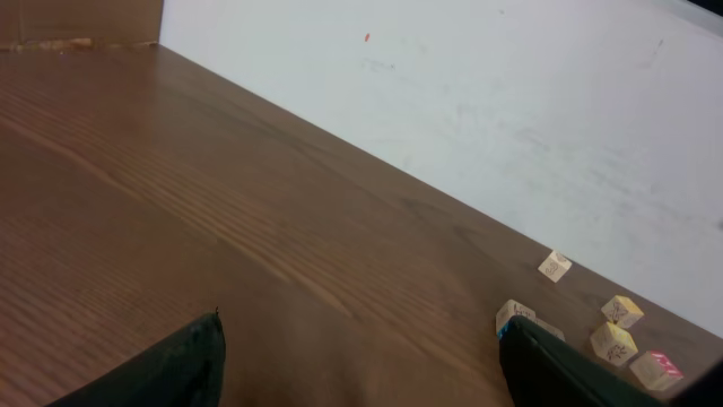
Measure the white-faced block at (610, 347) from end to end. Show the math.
True span ≈ 4.0 cm
Edges: (601, 357), (626, 332)
Span in pixels = √((626 - 601)² + (357 - 332)²) = 35 px
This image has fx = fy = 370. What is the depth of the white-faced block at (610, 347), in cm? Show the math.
Distance from the camera = focal length × true span / span in pixels = 370 × 4.0 / 35 = 42.3 cm
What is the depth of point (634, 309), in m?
0.483
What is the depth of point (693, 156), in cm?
50.0
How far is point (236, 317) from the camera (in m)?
0.282
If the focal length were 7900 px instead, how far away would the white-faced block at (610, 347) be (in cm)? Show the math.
Distance from the camera = focal length × true span / span in pixels = 7900 × 4.0 / 35 = 902.9 cm
